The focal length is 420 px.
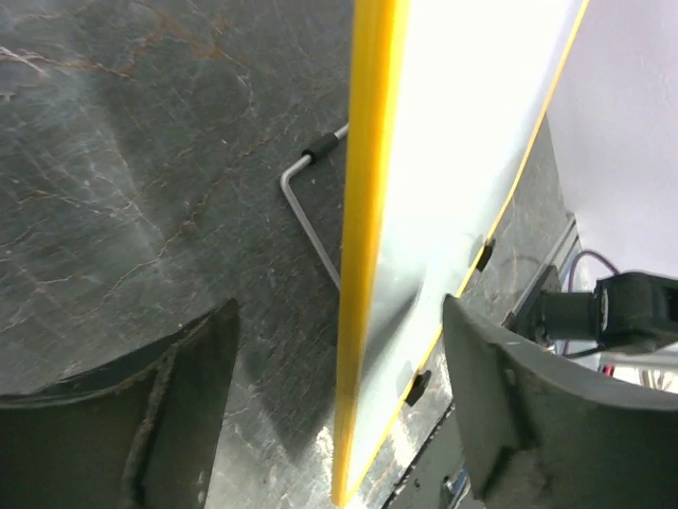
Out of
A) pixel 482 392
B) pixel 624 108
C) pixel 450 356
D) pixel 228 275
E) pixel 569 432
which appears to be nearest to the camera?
pixel 569 432

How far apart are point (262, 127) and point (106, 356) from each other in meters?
0.136

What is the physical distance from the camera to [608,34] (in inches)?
24.47

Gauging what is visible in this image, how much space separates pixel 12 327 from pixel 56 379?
23mm

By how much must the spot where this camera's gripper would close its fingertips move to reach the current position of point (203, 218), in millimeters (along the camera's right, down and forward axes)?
(-65, -37, 47)

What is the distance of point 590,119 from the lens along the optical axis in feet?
2.209

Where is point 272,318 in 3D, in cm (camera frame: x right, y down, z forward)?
(-3.9, 3.4, 22.1)

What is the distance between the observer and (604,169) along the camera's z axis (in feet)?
2.274

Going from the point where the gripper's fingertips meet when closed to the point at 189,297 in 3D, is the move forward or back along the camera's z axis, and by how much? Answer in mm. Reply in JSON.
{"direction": "forward", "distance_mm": 38}

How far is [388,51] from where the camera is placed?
2.93 inches

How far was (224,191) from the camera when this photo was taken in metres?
0.205

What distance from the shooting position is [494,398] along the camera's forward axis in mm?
100

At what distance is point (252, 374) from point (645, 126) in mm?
720

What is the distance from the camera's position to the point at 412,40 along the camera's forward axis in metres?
0.081

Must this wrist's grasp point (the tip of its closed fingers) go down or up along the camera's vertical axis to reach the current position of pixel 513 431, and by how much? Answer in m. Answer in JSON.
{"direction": "down", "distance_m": 0.019}

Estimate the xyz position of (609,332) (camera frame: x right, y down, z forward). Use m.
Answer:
(0.287, 0.084, 0.448)

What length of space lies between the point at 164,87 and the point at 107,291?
9.4 cm

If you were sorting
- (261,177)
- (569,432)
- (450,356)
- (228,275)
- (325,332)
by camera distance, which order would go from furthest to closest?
(325,332) > (261,177) > (228,275) > (450,356) > (569,432)

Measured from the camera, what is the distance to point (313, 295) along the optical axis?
245 millimetres

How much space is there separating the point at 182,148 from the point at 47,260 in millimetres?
74

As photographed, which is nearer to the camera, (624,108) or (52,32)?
(52,32)

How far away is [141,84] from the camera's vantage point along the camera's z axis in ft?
0.585

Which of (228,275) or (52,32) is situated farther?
(228,275)

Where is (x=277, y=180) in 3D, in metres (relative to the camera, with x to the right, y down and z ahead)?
(-0.038, -0.041, 0.231)

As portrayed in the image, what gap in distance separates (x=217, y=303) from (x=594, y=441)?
0.550 feet

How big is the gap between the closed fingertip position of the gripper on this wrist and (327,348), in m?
0.108

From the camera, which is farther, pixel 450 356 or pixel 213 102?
pixel 213 102
